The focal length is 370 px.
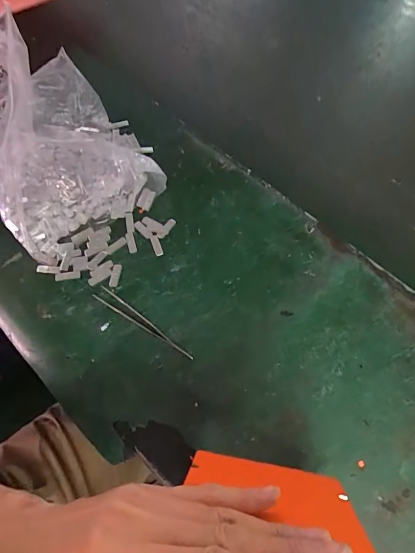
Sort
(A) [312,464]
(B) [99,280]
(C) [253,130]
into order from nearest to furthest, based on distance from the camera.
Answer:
(A) [312,464]
(B) [99,280]
(C) [253,130]

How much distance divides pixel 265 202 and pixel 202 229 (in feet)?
0.253

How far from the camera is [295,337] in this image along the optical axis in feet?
1.137

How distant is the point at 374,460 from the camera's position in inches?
11.86

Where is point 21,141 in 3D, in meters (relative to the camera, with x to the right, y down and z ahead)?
(-0.199, -0.145, 0.398)

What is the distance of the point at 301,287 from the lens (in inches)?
14.43

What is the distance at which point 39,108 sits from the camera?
40.3 cm

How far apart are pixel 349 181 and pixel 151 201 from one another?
865 millimetres

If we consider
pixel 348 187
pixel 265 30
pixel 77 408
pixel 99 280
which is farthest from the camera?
pixel 348 187

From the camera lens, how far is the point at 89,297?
36.9cm

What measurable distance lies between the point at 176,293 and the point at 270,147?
0.736 meters

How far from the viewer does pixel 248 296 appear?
1.202 feet

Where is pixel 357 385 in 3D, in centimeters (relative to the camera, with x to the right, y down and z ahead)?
(13.2, 9.6, 32.7)

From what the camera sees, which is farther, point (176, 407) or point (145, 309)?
point (145, 309)

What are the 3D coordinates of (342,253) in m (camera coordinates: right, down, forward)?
(0.138, -0.024, 0.379)

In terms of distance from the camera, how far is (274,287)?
368 millimetres

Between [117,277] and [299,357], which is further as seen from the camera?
[117,277]

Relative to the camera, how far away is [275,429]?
31.5 centimetres

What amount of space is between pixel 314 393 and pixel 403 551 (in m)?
0.124

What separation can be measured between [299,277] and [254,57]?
0.617 m

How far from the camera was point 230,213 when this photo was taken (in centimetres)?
40.6

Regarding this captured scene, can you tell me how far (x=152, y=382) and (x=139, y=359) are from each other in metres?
0.025

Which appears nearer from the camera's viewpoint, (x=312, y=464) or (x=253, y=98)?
(x=312, y=464)
